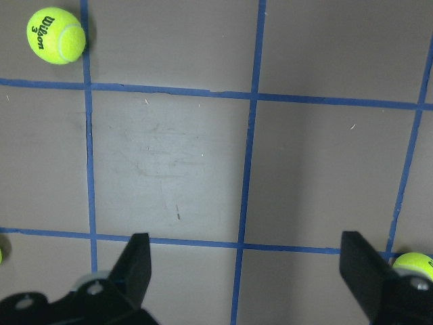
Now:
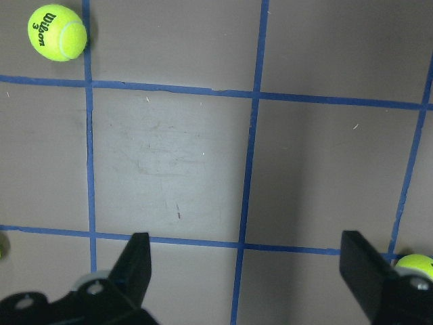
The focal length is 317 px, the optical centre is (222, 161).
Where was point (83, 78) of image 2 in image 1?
[82, 81]
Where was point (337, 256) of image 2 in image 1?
[336, 255]
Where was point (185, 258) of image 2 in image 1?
[185, 259]
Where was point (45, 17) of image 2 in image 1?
[44, 21]
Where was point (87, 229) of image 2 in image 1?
[88, 231]
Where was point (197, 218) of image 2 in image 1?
[196, 219]
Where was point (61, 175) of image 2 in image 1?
[61, 177]
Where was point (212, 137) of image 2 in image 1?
[211, 138]
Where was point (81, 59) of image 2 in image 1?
[80, 62]
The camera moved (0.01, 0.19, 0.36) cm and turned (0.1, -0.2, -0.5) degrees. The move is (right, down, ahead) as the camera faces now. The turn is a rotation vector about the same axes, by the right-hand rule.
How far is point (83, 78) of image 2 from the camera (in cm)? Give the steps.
In image 1: (82, 81)
Lens distortion: small
Without the rotation = (82, 81) rotated by (-0.1, 0.2, 0.5) degrees = (84, 80)
Shift in y = 80 - 78 = 2 px, too small to triangulate
Depth ≈ 44.5 cm
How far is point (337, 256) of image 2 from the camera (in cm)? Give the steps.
In image 1: (336, 255)
Lens distortion: small
Without the rotation = (336, 255) rotated by (-0.1, 0.2, 0.5) degrees = (336, 257)
Shift in x = 336 - 337 = -1 px, too small to triangulate
Depth ≈ 50.8 cm
